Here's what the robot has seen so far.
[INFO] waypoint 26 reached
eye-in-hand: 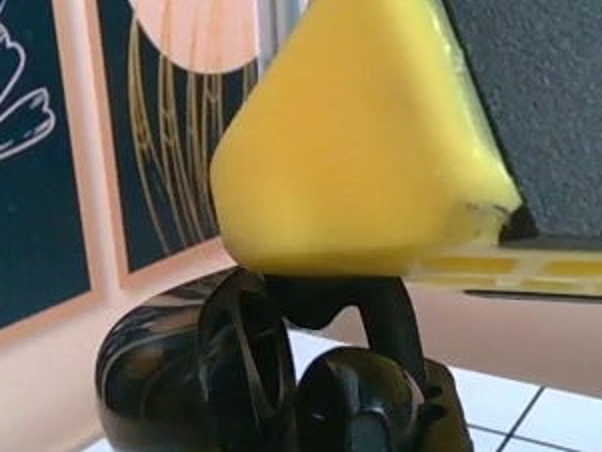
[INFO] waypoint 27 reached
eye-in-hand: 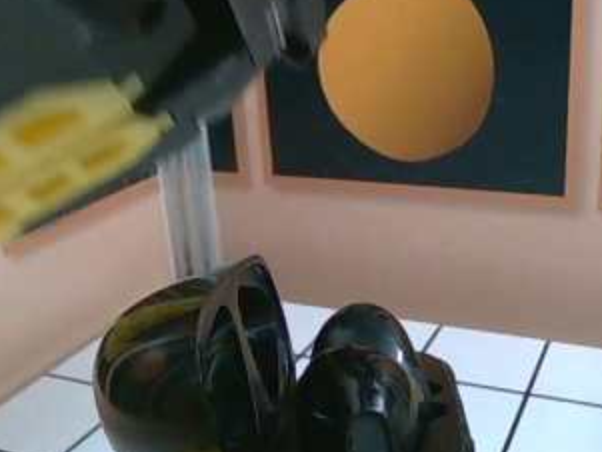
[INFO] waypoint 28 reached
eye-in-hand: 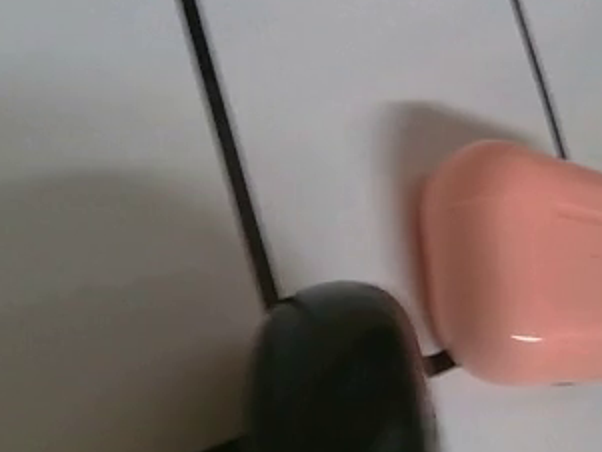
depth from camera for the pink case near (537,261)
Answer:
13.3 centimetres
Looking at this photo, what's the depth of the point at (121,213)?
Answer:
10.7 centimetres
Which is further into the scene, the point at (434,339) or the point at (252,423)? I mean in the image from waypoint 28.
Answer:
The point at (434,339)
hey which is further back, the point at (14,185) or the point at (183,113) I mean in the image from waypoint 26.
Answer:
The point at (183,113)
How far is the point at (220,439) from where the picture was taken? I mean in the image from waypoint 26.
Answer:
7.7 centimetres
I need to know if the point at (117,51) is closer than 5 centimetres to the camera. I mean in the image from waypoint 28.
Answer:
No
